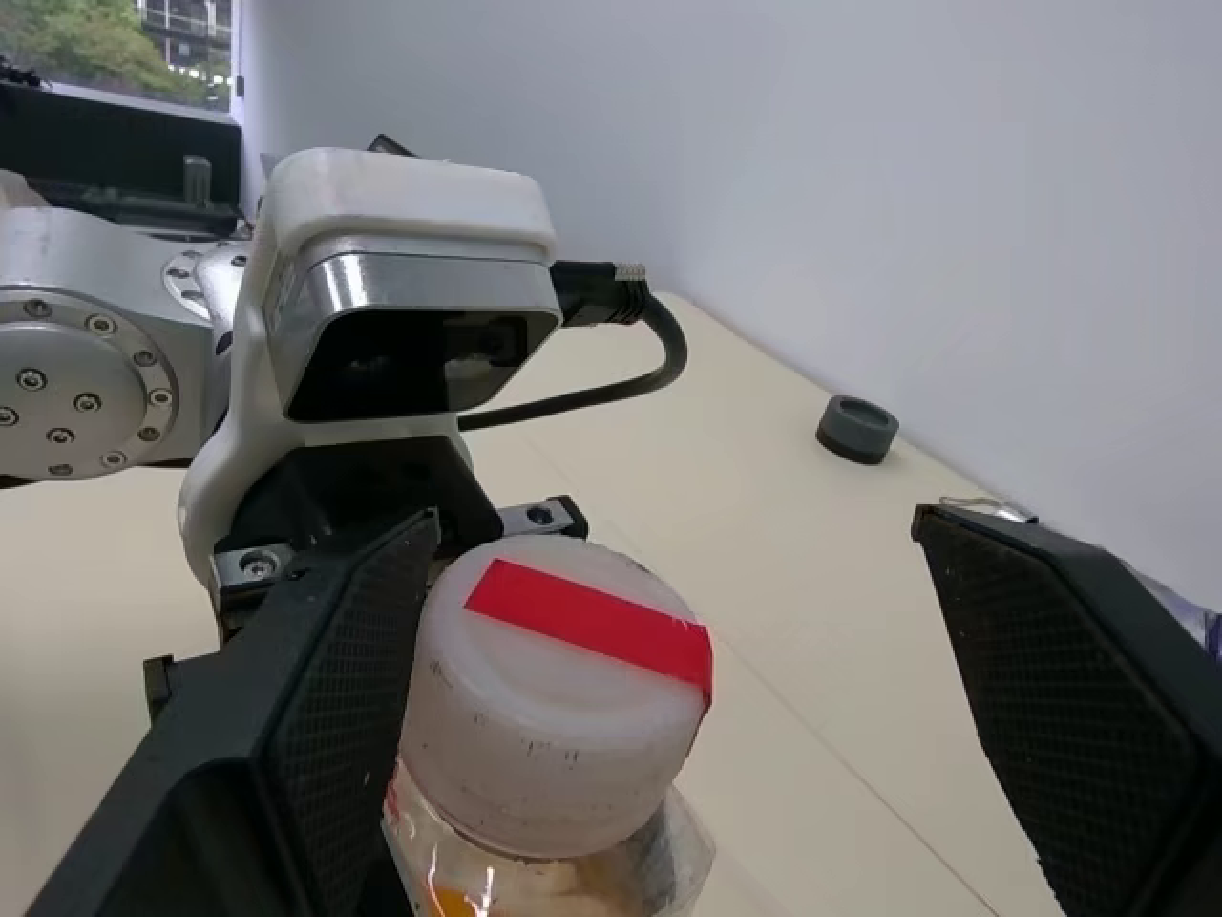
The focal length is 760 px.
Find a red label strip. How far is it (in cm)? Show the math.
Location: (531, 600)
Edges: (483, 576), (711, 669)
Span in pixels = sqrt((711 - 483)^2 + (669 - 576)^2) = 246 px
Real span ≈ 3.6 cm
Depth = focal length * real span / span in pixels = 760 * 3.6 / 246 = 11.1 cm
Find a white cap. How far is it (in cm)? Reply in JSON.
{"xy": [545, 744], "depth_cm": 9.4}
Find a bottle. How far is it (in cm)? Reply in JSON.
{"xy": [562, 692], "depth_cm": 9.8}
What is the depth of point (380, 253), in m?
0.11
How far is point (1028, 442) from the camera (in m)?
0.64
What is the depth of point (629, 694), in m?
0.10
